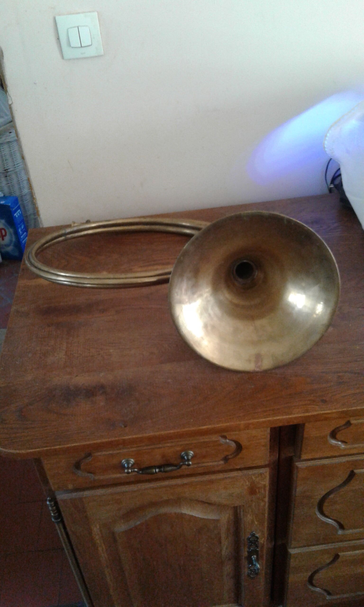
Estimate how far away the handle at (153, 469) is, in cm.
78.8
